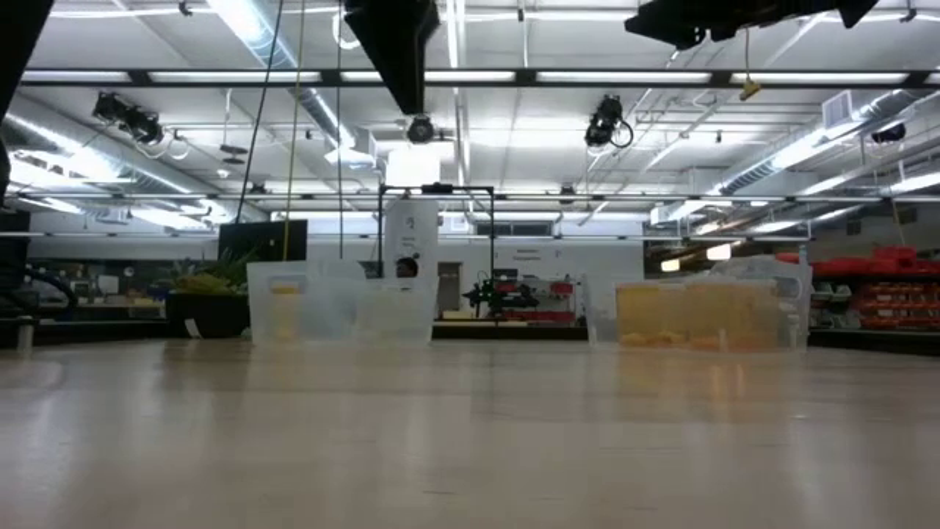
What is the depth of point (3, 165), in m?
0.387
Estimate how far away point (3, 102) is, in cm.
38.4
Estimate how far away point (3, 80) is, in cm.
37.8
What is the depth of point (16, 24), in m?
0.372
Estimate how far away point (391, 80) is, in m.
0.351
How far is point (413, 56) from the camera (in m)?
0.342
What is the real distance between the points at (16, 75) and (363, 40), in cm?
29.5
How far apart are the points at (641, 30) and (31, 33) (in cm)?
54.1
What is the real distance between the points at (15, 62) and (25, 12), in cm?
4.0
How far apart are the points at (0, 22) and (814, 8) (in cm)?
69.4
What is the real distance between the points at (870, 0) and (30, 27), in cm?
71.5
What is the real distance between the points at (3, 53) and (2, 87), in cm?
2.6
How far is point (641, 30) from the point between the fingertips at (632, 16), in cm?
2.9
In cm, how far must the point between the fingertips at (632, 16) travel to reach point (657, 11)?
3.3
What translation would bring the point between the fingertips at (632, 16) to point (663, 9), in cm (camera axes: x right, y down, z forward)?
1.8, 0.9, -3.1
